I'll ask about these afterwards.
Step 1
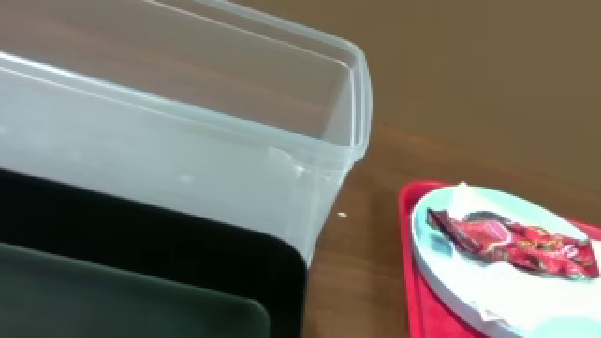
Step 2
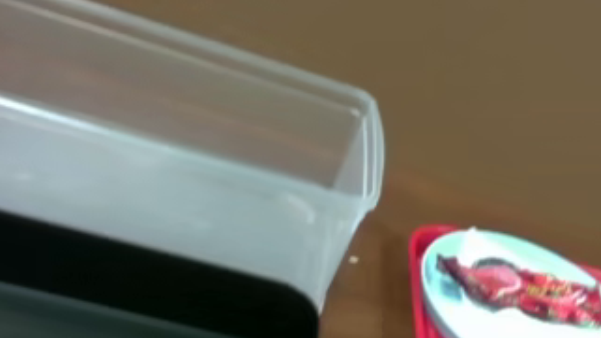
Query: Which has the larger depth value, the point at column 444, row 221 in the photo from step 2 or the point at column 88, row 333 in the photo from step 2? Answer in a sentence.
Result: Between the point at column 88, row 333 in the photo from step 2 and the point at column 444, row 221 in the photo from step 2, the one that lies farther from the camera is the point at column 444, row 221 in the photo from step 2.
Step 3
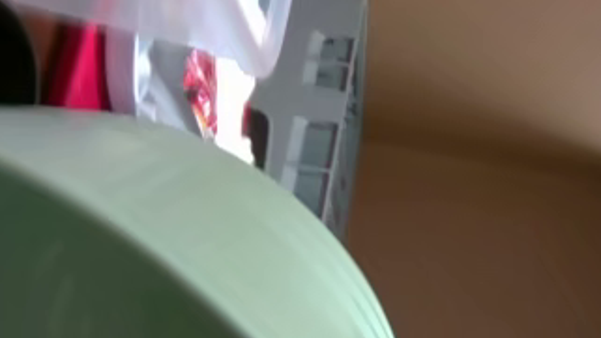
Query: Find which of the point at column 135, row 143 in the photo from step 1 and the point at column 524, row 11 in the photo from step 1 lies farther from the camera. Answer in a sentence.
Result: Of the point at column 135, row 143 in the photo from step 1 and the point at column 524, row 11 in the photo from step 1, the one farther from the camera is the point at column 524, row 11 in the photo from step 1.
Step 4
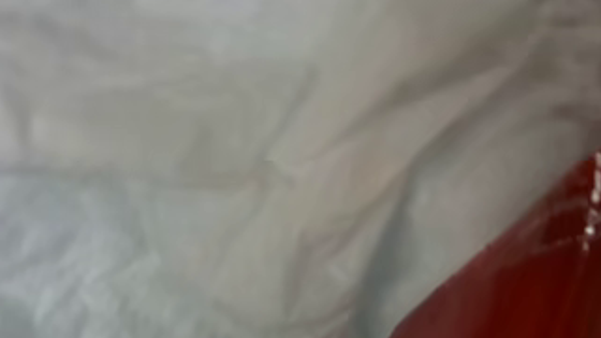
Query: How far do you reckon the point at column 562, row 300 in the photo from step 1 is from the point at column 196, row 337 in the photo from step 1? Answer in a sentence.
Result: The point at column 562, row 300 in the photo from step 1 and the point at column 196, row 337 in the photo from step 1 sit about 236 mm from each other.
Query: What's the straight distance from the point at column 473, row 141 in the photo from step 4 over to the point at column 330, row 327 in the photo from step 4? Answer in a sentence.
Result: The actual distance between the point at column 473, row 141 in the photo from step 4 and the point at column 330, row 327 in the photo from step 4 is close to 42 mm.
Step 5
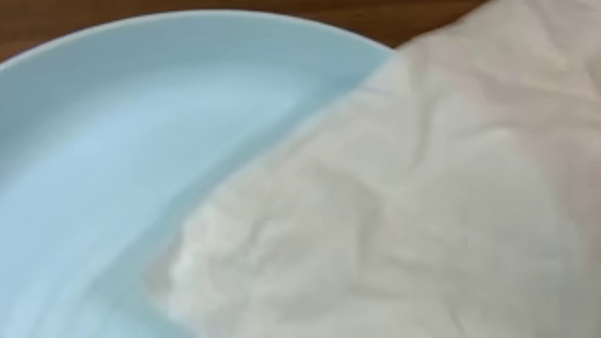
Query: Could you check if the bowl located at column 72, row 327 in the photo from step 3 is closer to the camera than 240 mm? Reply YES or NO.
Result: YES
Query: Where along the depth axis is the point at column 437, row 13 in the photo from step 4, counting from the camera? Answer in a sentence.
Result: The image puts the point at column 437, row 13 in the photo from step 4 at a depth of 114 mm.
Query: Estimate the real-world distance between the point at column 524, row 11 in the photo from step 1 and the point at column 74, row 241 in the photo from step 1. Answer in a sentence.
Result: The vector from the point at column 524, row 11 in the photo from step 1 to the point at column 74, row 241 in the photo from step 1 has a length of 422 mm.
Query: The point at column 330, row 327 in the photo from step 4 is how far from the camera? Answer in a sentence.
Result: In camera coordinates, the point at column 330, row 327 in the photo from step 4 has a depth of 103 mm.
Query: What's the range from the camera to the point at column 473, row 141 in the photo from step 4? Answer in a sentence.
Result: From where the picture was taken, the point at column 473, row 141 in the photo from step 4 is about 109 mm away.
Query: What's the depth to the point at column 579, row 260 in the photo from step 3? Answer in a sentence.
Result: The image puts the point at column 579, row 260 in the photo from step 3 at a depth of 1063 mm.
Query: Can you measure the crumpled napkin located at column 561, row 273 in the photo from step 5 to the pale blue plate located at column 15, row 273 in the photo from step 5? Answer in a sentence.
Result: The vector from the crumpled napkin located at column 561, row 273 in the photo from step 5 to the pale blue plate located at column 15, row 273 in the photo from step 5 has a length of 137 mm.
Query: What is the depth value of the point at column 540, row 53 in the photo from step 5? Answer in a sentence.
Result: Relative to the camera, the point at column 540, row 53 in the photo from step 5 sits at a depth of 169 mm.
